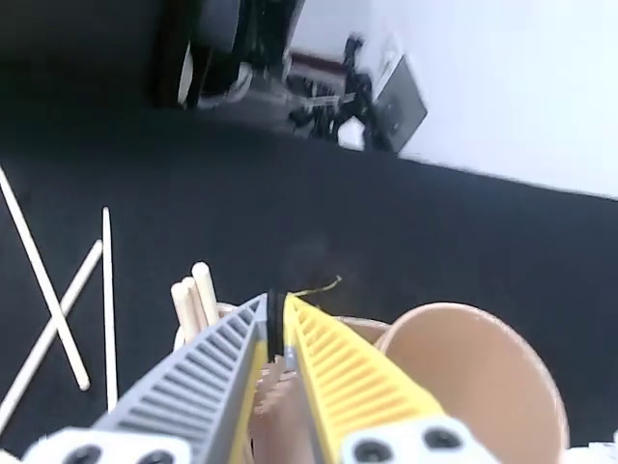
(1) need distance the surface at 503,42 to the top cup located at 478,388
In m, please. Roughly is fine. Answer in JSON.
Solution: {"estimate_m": 1.14}
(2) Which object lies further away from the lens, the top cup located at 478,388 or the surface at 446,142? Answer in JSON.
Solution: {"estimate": "surface at 446,142"}
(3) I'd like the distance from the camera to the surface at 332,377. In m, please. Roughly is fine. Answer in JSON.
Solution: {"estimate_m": 0.10}
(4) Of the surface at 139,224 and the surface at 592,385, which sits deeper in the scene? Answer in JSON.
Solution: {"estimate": "surface at 592,385"}
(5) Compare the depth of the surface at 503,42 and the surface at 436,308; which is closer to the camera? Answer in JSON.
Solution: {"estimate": "surface at 436,308"}
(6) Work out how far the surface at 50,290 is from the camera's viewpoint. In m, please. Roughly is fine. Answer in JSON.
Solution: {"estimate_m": 0.31}
